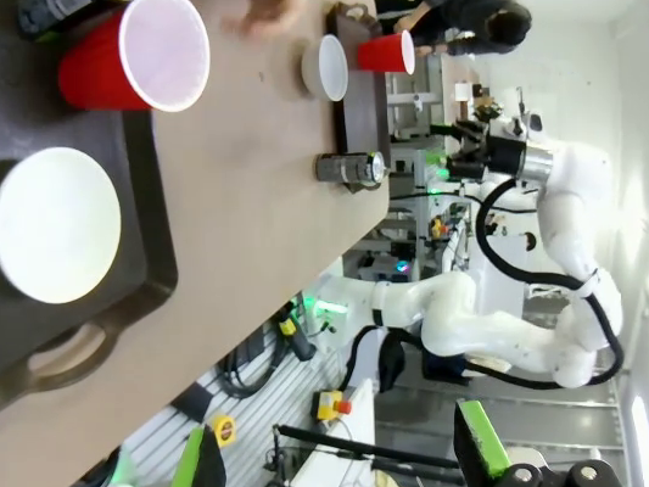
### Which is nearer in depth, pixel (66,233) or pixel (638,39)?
Pixel (66,233).

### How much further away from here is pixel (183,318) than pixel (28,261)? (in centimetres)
Approximately 28.4 centimetres.

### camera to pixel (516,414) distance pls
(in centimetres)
Approximately 397.3 centimetres.

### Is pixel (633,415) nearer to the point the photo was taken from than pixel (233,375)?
Nope.

